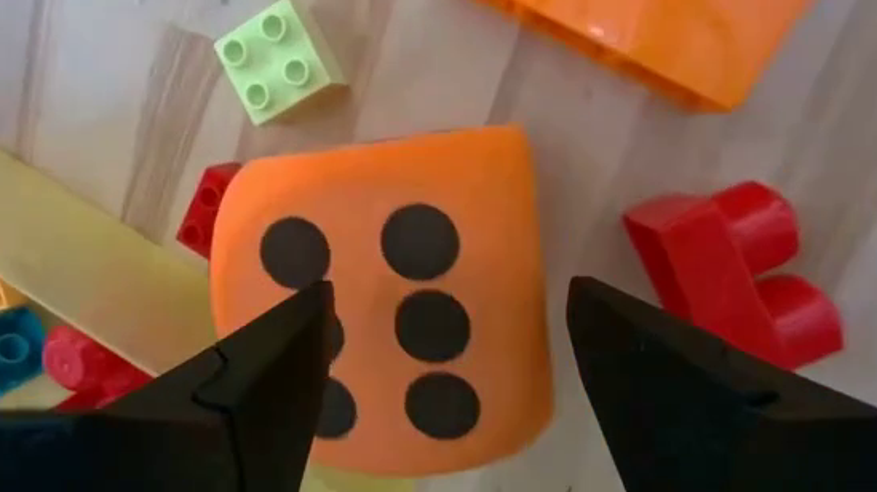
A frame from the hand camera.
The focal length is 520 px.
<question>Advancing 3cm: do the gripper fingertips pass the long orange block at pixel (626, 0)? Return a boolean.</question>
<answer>false</answer>
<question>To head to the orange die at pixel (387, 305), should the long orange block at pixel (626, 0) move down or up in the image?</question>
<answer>down</answer>
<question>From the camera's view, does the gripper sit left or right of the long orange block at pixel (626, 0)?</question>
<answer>left</answer>
